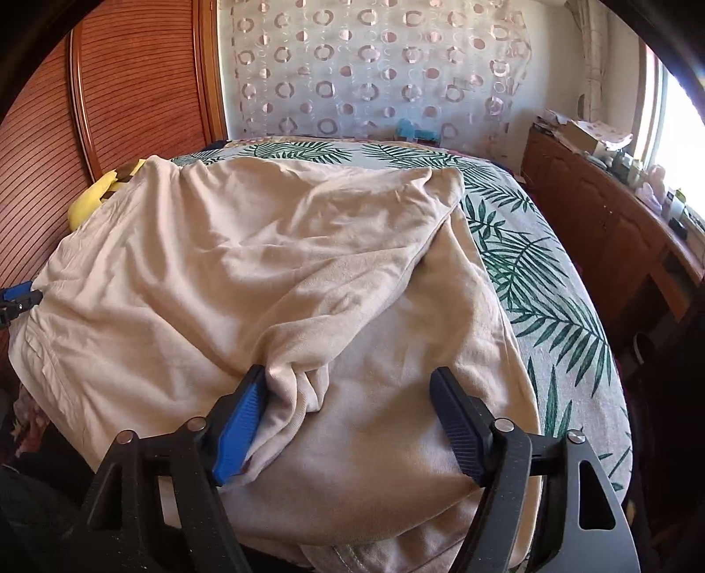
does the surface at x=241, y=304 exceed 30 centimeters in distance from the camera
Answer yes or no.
No.

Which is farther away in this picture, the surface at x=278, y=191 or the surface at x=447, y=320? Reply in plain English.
I'd go with the surface at x=278, y=191.

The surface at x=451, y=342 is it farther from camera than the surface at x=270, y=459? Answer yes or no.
Yes.

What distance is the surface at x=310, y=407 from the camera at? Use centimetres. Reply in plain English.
About 11.8 centimeters from the camera.

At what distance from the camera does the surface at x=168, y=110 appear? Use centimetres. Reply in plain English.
Close to 75.6 centimeters.

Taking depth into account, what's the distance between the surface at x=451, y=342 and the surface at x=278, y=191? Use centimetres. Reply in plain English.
They're about 21.3 centimeters apart.

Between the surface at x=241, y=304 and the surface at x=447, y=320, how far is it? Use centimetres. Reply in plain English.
Close to 12.4 centimeters.

